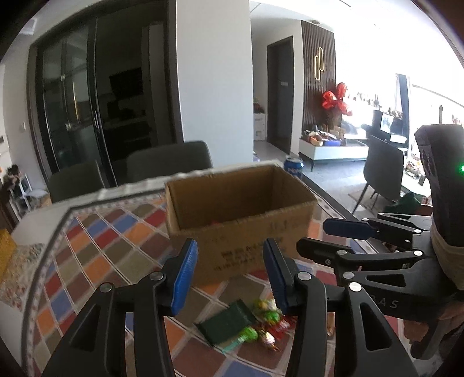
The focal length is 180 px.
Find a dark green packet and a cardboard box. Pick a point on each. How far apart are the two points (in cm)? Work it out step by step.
Dark green packet: at (224, 325), depth ≈ 22.6 cm
Cardboard box: at (231, 211), depth ≈ 39.9 cm
Difference in the image plane ≈ 16.8 cm
Depth difference = 39.9 - 22.6 = 17.3 cm
Distance = sqrt(difference in the image plane^2 + depth difference^2) = sqrt(16.8^2 + 17.3^2) = 24.1 cm
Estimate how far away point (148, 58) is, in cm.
106.3
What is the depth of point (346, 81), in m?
1.980
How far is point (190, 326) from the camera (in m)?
0.230
